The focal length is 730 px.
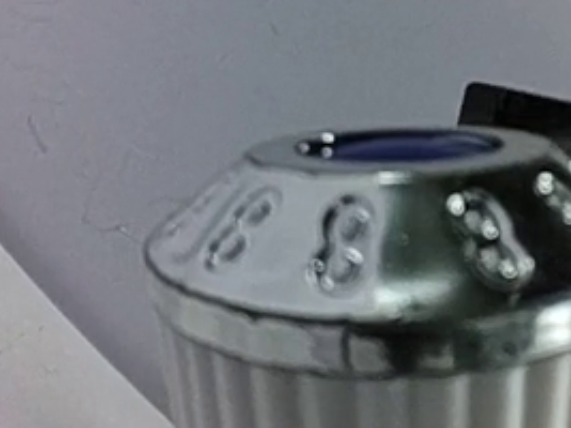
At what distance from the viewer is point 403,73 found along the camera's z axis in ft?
2.310

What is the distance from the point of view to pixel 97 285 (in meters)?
0.807

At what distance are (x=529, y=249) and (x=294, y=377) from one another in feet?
0.071

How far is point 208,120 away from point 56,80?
184mm

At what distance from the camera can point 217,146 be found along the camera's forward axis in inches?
29.80

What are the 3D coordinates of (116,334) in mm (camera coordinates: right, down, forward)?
(-192, 137, 806)

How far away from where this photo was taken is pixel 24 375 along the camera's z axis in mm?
669

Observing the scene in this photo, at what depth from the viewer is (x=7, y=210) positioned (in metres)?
0.810

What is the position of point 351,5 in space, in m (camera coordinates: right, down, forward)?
(0.064, -0.207, 0.702)

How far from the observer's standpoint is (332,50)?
0.715 meters

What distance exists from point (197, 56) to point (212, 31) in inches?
1.22

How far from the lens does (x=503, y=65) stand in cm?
68.1

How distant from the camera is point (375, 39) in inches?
27.70

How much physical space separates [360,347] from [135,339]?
784 millimetres

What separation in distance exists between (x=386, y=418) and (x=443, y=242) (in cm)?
1.5

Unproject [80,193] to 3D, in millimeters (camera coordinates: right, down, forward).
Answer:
(-229, -18, 795)

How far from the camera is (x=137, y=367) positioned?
80.2cm
